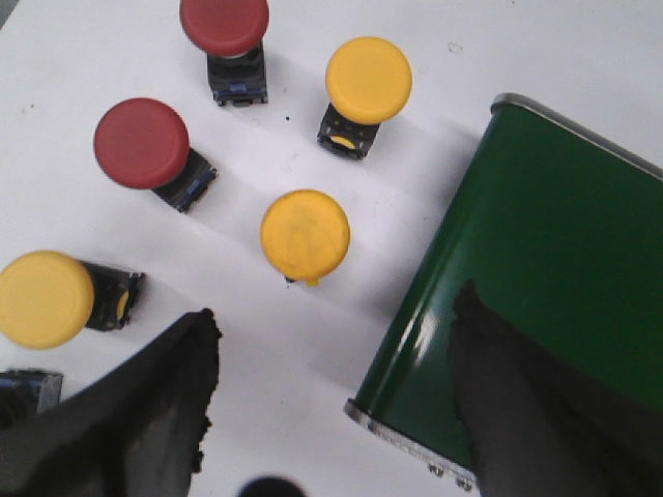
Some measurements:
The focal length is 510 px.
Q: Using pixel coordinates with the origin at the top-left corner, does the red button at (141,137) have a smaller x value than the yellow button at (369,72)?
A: Yes
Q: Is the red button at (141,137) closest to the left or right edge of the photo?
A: Left
